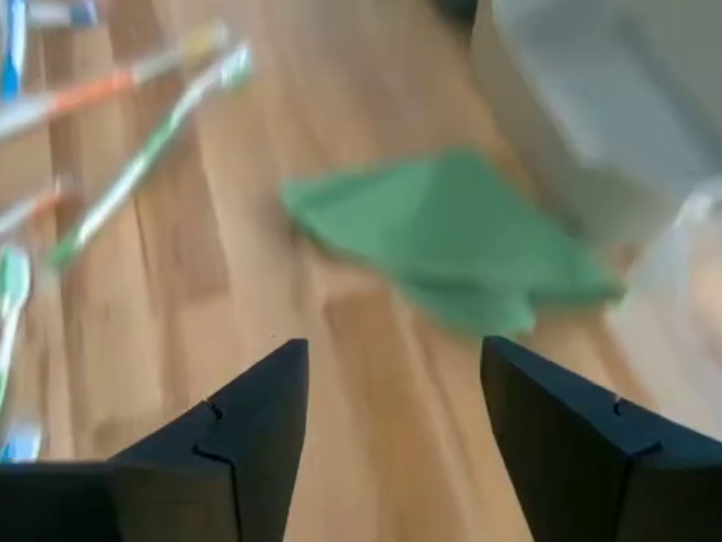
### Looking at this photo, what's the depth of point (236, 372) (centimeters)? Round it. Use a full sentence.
Measured from the camera, point (236, 372) is 25 centimetres away.

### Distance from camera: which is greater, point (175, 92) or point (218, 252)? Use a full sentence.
Out of point (175, 92) and point (218, 252), the one further from the camera is point (175, 92).

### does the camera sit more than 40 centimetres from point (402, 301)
no

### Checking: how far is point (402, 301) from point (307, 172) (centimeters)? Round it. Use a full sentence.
The 3D distance between point (402, 301) and point (307, 172) comes to 10 centimetres.

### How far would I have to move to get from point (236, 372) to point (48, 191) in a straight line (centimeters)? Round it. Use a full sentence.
The real-world distance between point (236, 372) and point (48, 191) is approximately 16 centimetres.

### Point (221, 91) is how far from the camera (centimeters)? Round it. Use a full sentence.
From where the picture was taken, point (221, 91) is about 32 centimetres away.

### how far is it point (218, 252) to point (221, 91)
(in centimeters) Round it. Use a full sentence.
The distance separating point (218, 252) and point (221, 91) is roughly 12 centimetres.

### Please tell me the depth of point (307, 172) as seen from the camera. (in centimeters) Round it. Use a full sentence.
The camera is separated from point (307, 172) by 30 centimetres.

